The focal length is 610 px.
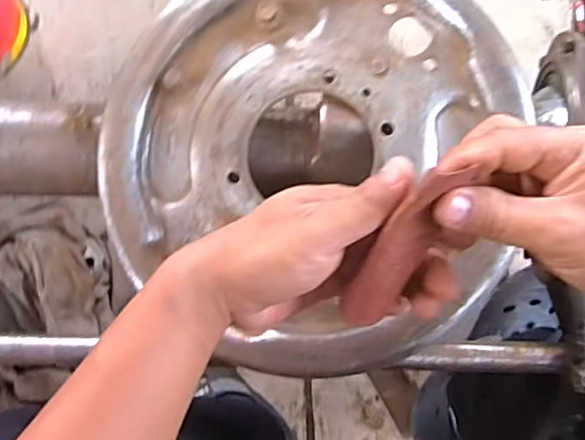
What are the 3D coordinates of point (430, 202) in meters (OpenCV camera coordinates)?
(0.065, -0.008, 0.287)

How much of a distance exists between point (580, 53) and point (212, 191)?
0.283m

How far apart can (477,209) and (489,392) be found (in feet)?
1.258

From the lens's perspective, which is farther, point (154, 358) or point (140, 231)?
point (140, 231)

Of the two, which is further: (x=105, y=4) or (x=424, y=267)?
(x=105, y=4)

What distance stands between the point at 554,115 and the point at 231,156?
0.799 feet

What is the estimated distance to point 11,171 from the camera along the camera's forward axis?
0.463m

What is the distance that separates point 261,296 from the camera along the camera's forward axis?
0.307 meters

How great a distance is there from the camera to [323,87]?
1.451 ft

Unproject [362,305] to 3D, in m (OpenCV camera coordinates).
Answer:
(0.037, 0.046, 0.323)

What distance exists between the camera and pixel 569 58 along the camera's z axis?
446mm

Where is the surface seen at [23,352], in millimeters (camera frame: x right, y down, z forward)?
(-186, 92, 430)

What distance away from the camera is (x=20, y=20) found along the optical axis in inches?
31.78

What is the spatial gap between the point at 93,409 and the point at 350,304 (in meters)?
0.137

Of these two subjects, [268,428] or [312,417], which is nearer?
[268,428]

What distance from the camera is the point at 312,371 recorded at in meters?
0.403

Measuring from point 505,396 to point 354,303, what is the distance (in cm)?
34.4

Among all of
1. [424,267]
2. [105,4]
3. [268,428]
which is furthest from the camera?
[105,4]

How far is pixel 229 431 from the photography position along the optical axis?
59.7 centimetres

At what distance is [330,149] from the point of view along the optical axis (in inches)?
17.31

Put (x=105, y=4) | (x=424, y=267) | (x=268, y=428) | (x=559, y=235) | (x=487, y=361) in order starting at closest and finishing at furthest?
(x=559, y=235), (x=424, y=267), (x=487, y=361), (x=268, y=428), (x=105, y=4)

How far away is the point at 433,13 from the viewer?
16.96 inches

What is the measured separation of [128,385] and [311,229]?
0.115 meters
